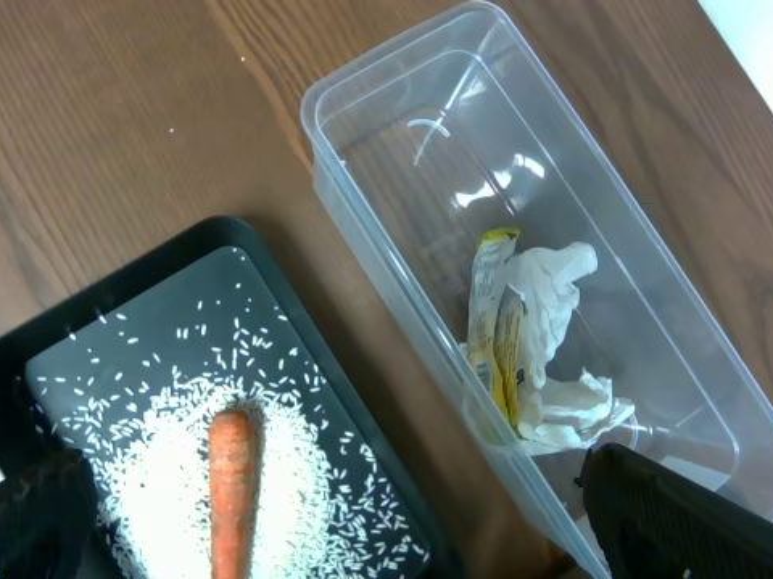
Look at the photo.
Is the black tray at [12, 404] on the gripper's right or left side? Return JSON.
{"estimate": "left"}

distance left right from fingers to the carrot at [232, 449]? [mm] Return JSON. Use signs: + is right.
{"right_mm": -60}

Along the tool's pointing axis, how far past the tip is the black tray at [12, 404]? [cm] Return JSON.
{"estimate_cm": 18.4}

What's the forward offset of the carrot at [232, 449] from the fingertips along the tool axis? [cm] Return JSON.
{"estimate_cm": 16.7}

